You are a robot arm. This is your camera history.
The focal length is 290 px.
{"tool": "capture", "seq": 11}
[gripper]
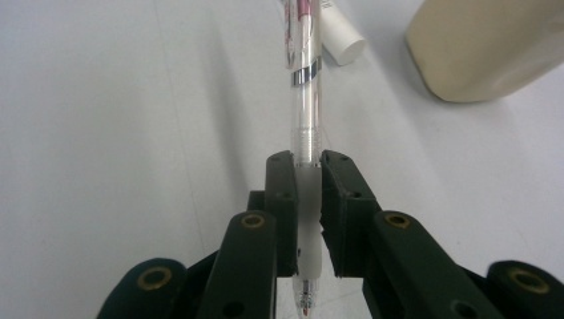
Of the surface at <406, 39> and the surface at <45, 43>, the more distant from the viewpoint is the surface at <406, 39>.
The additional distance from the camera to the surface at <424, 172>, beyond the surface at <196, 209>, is 3.6 cm.
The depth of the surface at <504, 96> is 22.3 cm.
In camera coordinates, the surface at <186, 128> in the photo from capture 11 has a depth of 17.9 cm.
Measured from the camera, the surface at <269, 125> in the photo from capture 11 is 19.0 cm away.
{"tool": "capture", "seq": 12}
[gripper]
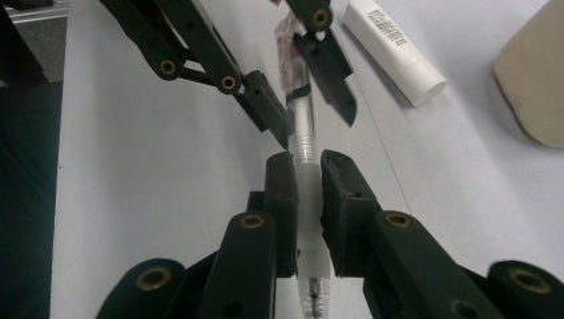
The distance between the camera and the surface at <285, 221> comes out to 7.3 cm.
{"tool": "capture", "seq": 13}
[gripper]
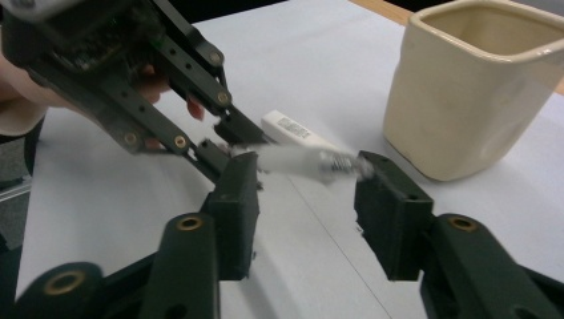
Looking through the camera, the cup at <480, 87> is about 16.1 cm away.
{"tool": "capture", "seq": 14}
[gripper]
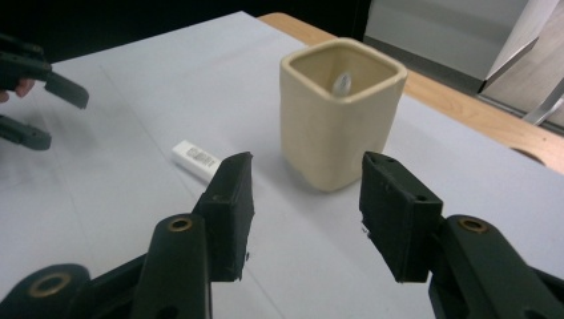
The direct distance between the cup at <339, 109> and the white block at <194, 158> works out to 15.1 cm.
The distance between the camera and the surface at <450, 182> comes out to 28.2 cm.
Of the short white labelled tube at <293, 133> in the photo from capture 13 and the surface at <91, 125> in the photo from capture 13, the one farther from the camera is the surface at <91, 125> in the photo from capture 13.
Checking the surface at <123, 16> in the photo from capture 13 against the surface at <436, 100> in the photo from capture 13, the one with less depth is the surface at <123, 16> in the photo from capture 13.
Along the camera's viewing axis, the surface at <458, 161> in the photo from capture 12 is 18.4 cm out.
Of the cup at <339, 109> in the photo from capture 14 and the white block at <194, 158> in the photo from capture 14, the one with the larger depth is the white block.
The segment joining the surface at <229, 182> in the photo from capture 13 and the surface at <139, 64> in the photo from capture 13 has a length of 11.3 cm.
